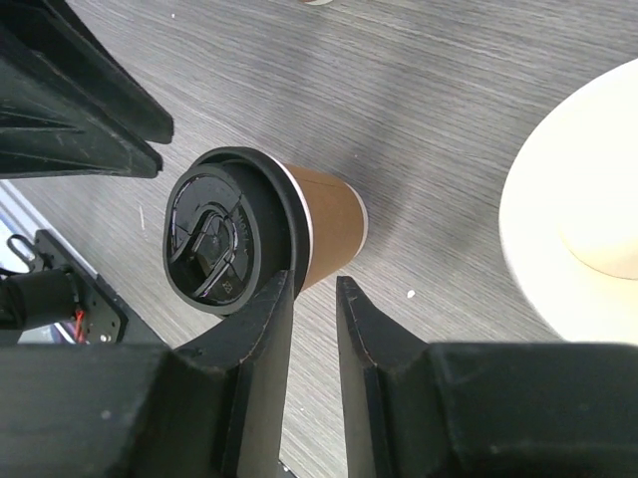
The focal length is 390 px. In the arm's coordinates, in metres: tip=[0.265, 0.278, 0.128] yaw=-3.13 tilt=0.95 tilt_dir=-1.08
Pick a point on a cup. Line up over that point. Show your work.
Cup: pixel (251, 216)
Spot straight below the gripper: (414, 257)
Offset right in the image: about -0.032 m
Offset up in the image: about 0.025 m
Image right, in the arm's axes = (cos(yaw), sin(yaw)) = (cos(-3.13), sin(-3.13)) = (-1.000, -0.012)
Image up, in the arm's axes = (-sin(yaw), cos(yaw)) = (0.012, -1.000)
Move = offset right * image right + offset up * image up = -0.032 * (-1.000, -0.012) + 0.025 * (0.012, -1.000) = (0.032, -0.025) m
Target = tip + move = (0.265, 0.278) + (0.032, -0.025) = (0.297, 0.253) m
Distance to move = sqrt(0.032^2 + (-0.025)^2) = 0.041 m
Lined up to begin with (within 0.02 m)? 0.041 >= 0.02, so no
